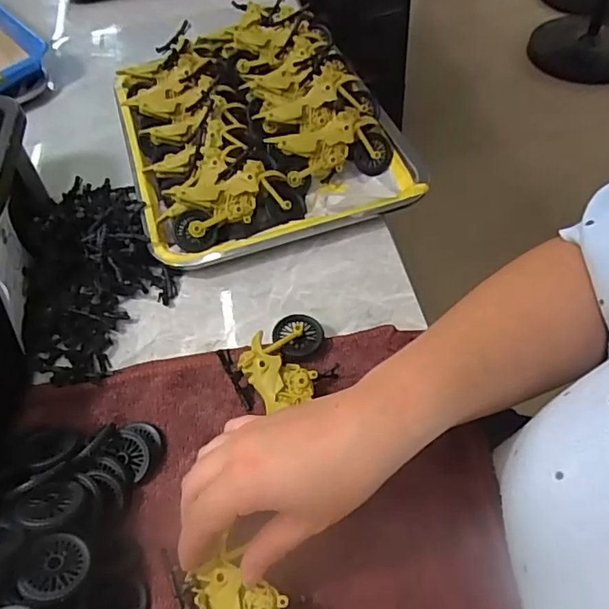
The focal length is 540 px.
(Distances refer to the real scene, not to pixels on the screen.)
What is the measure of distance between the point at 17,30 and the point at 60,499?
0.656m

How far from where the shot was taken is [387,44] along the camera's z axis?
4.630ft

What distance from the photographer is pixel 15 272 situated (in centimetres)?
44.1

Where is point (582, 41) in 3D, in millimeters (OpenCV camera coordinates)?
(1088, -1027, 2155)

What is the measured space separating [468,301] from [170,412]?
219 millimetres

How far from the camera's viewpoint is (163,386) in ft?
1.284

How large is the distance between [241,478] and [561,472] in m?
0.149

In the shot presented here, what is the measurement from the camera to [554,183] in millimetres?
1913

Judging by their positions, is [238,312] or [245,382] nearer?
[245,382]

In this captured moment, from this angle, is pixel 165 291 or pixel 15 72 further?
pixel 15 72

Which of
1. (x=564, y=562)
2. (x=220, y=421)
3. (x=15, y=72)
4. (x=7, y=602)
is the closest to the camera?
(x=564, y=562)

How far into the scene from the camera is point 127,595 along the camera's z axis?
30.4cm

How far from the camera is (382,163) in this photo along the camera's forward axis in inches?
20.93

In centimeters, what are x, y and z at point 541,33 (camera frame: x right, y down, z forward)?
(96.0, -109.5, 223.4)

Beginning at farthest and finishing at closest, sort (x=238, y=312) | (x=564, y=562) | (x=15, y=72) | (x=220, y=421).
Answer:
(x=15, y=72) → (x=238, y=312) → (x=220, y=421) → (x=564, y=562)

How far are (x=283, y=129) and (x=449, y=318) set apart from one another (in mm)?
284

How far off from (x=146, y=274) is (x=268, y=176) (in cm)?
14.0

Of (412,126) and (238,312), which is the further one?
(412,126)

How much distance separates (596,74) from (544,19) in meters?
0.407

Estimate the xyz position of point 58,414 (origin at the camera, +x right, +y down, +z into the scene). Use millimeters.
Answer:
(-179, 81, 387)

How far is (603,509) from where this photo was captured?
0.717 ft

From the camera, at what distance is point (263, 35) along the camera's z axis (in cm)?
62.3

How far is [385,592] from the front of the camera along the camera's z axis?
11.80 inches
